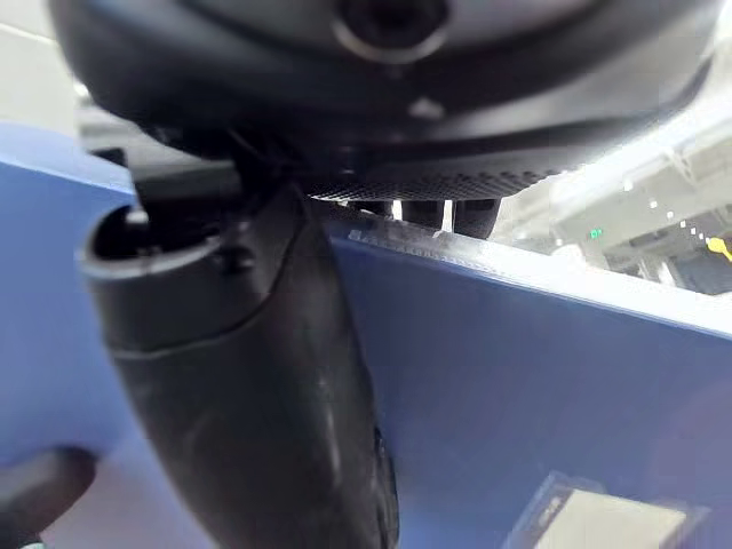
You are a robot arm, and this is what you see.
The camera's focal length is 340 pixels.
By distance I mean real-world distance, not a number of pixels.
The Euclidean distance from pixel (485, 318) to pixel (620, 464) measures 6.7 cm.
Depth comparison of pixel (643, 319) and pixel (547, 136): the farther is pixel (643, 319).
Between pixel (553, 378) and pixel (39, 430), the one more in the foreground is pixel (553, 378).
Looking through the camera, pixel (485, 318) is about 8.8 cm away.
The depth at pixel (620, 464) is 10.3 cm.
From the viewpoint of this photo, pixel (367, 403) is 8.2 cm away.
The real-world distance between pixel (367, 403) and pixel (39, 430) is approximately 16.4 cm.
